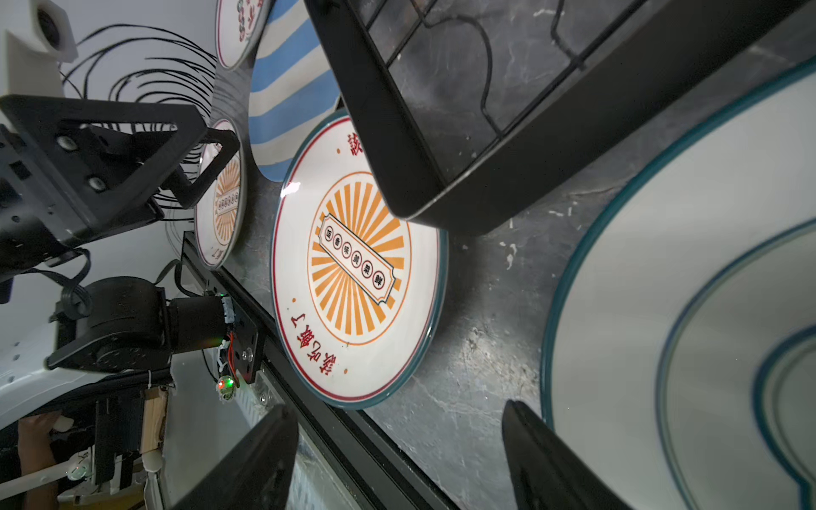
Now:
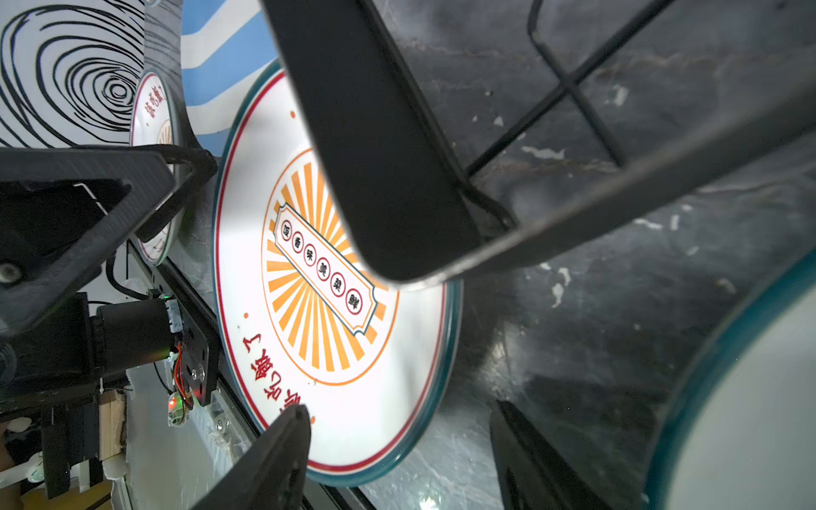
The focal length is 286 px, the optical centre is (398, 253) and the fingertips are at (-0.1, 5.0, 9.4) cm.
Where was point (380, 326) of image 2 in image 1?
[397, 295]
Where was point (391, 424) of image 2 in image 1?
[403, 359]
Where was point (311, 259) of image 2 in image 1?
[347, 253]
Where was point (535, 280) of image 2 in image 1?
[497, 253]
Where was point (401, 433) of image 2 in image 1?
[408, 361]
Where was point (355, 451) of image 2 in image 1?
[375, 382]
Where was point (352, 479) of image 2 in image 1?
[375, 399]
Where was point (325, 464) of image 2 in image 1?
[354, 396]
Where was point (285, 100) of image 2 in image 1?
[334, 141]
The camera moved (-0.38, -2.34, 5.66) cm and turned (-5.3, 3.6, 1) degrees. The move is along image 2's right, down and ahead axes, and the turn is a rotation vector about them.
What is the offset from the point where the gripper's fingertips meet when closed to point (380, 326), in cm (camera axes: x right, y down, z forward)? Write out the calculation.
Match in image 1: (397, 295)
Lens distortion: small
Corrected for the turn = (397, 295) rotated by (5.3, -3.6, -1) degrees = (380, 268)
Parallax in y = 268 - 326 = -58 px
Pixels from centre = 268 - 253 = 15 px
Depth = (focal length * move down - pixels from centre * move ahead) / parallax = (286 * (-2.34) - 15 * 5.66) / (-58) = (-669.24 - 84.9) / (-58) = -754.14 / (-58) = 13.0 cm
Right of the camera: about -0.8 cm
Down from the camera: about 3.1 cm
From the fingertips = (right, down, depth) - fingertips = (-0.8, 3.1, 13.0) - (-0.1, 5.0, 9.4) = (-0.7, -1.9, 3.6) cm
Between the fingers? no
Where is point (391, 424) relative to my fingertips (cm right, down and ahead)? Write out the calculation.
Match in image 1: (403, 359)
Lens distortion: small
Corrected for the turn = (403, 359) rotated by (5.3, -3.6, -1) degrees = (387, 330)
Parallax in y = 330 - 424 = -94 px
Pixels from centre = 330 - 253 = 77 px
Depth = (focal length * move down - pixels from centre * move ahead) / parallax = (286 * (-2.34) - 77 * 5.66) / (-94) = (-669.24 - 435.82) / (-94) = -1105.06 / (-94) = 11.8 cm
Right of the camera: about -0.3 cm
Down from the camera: about 6.7 cm
From the fingertips = (right, down, depth) - fingertips = (-0.3, 6.7, 11.8) - (-0.1, 5.0, 9.4) = (-0.2, 1.7, 2.4) cm
Between the fingers? no
